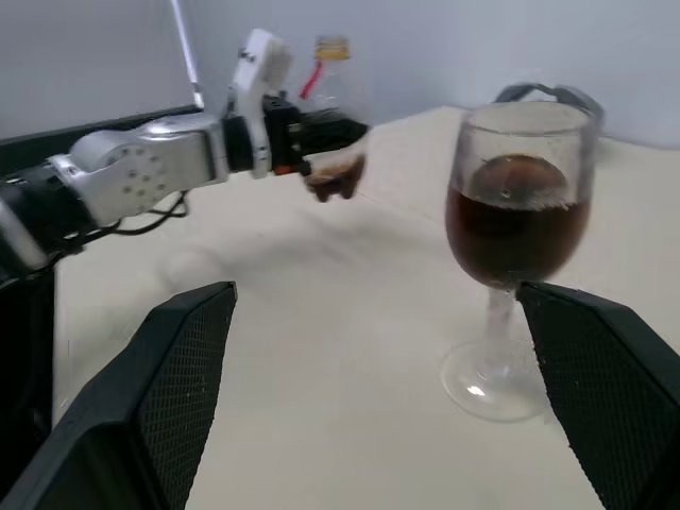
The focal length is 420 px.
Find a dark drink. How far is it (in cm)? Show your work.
Pixel: (513, 228)
Opposite edges: (469, 181), (560, 265)
Size in pixels = √((560 - 469)² + (265 - 181)²) = 124 px
Real size ≈ 5.9 cm
Depth = focal length × real size / size in pixels = 420 × 5.9 / 124 = 20.0 cm
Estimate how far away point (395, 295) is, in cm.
36.2
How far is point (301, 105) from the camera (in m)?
0.370
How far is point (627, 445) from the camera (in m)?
0.066
